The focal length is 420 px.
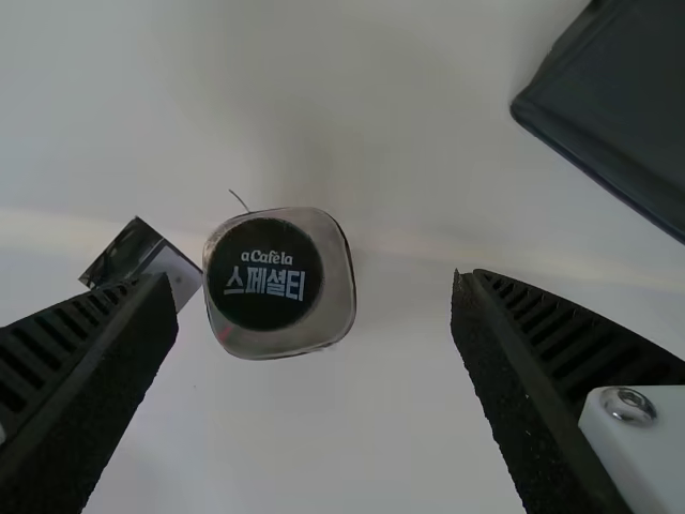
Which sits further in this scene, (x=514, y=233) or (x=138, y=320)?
(x=514, y=233)

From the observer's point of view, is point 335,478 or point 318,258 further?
point 335,478

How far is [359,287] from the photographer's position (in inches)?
11.94

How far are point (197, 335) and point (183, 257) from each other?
56 millimetres

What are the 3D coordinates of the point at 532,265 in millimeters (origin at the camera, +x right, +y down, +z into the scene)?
(141, 6, 312)

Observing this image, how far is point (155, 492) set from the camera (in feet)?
0.919

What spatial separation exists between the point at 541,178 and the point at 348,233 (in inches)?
6.09

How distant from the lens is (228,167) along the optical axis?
0.308 meters

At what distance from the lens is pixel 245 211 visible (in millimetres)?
305

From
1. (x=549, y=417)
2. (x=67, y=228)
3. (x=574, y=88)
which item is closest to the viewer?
(x=549, y=417)

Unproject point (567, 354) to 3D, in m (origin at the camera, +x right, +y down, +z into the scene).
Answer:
(0.042, 0.019, 0.079)

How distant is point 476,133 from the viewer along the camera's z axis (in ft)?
1.055

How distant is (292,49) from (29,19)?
197 millimetres

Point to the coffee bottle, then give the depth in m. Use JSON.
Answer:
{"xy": [337, 282], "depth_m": 0.173}

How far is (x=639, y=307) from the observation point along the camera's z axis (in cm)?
31.4

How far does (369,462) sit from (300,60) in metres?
0.298

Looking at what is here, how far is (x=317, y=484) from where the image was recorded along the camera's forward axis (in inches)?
11.24

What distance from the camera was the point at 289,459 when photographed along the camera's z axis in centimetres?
28.7
